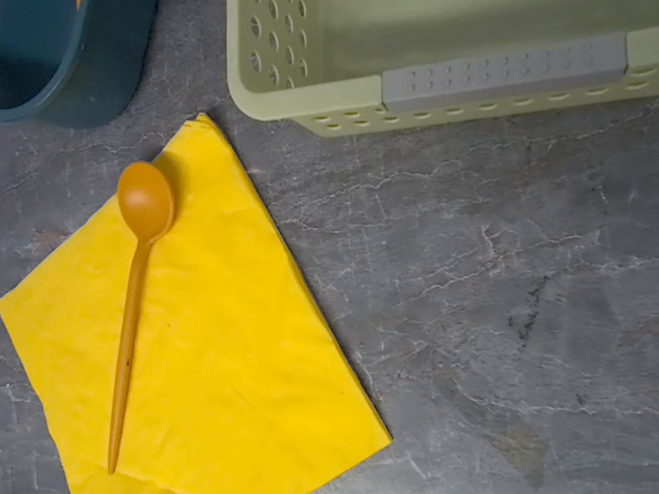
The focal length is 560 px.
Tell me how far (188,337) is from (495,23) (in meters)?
0.23

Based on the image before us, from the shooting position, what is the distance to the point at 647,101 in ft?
0.82

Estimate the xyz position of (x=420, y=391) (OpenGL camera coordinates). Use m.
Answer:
(0.044, -0.066, -0.274)

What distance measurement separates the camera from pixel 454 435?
26.7 centimetres

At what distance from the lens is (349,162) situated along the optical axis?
295 mm

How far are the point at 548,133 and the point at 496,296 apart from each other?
0.246ft

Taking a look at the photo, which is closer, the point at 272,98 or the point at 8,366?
the point at 272,98

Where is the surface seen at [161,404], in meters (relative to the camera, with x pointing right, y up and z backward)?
(-0.099, -0.087, -0.323)

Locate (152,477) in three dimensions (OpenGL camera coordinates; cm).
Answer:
(-10.4, -12.6, -32.0)

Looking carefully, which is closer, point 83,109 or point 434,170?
point 434,170

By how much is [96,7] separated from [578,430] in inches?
12.10

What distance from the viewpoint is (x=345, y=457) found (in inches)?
11.05

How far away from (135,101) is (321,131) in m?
0.14

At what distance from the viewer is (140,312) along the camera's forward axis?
0.33 metres

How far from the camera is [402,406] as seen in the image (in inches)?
10.87

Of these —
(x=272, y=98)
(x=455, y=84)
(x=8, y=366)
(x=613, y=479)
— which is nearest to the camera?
(x=455, y=84)

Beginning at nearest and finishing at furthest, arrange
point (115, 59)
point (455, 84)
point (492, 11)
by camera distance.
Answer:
point (455, 84) < point (492, 11) < point (115, 59)

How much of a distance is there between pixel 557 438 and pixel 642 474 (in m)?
0.04

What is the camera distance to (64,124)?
0.33 meters

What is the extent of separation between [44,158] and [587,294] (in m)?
0.34

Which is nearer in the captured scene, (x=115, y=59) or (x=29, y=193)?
(x=115, y=59)

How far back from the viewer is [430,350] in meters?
0.27

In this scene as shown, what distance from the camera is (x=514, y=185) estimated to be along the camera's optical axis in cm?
26.6
